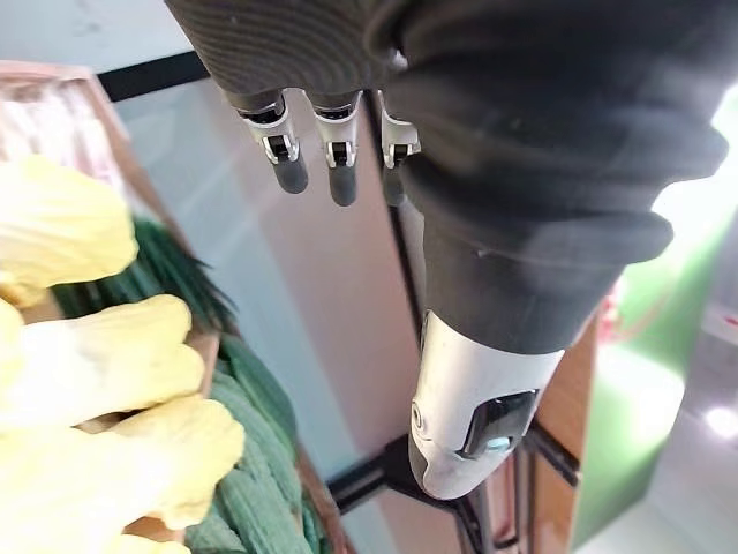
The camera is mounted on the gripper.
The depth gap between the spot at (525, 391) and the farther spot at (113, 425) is 17.7 centimetres.
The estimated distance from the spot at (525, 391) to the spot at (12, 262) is 34.6 centimetres.
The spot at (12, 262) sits 25.0 centimetres from the camera.
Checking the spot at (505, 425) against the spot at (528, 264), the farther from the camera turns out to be the spot at (505, 425).
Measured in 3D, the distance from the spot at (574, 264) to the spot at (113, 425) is 33.0 centimetres.
